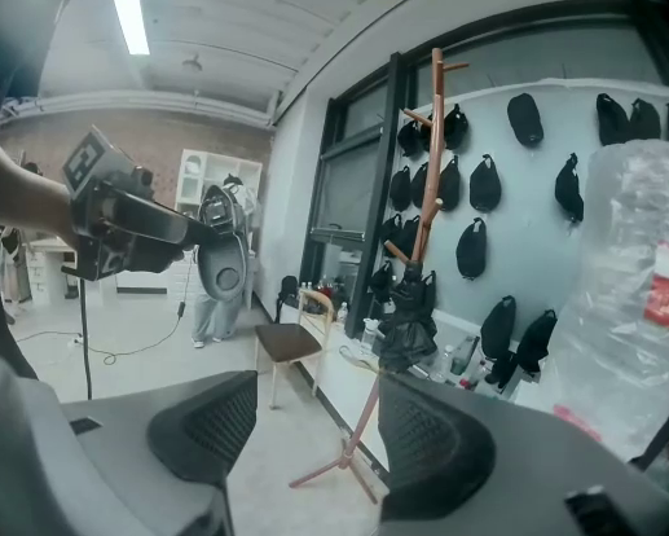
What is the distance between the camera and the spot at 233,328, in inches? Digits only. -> 66.5
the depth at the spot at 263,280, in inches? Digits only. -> 96.1
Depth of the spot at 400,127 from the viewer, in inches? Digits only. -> 45.7
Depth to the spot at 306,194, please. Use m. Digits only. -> 1.972
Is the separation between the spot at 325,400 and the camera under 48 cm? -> no
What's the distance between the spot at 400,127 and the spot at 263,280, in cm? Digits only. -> 219.6
